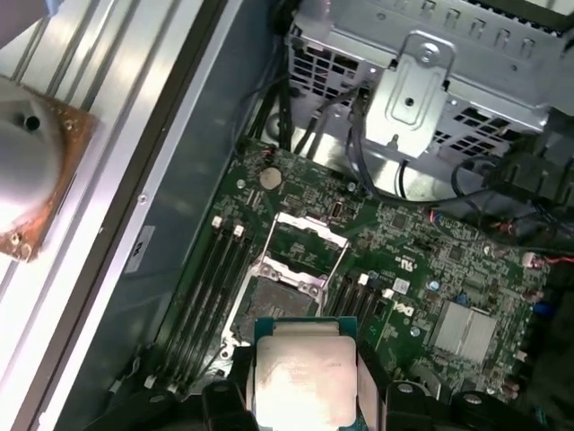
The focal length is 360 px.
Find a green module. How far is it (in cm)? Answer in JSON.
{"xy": [433, 294], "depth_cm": 31.4}
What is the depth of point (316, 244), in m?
0.321
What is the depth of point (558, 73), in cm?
24.3
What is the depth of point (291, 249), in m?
0.321
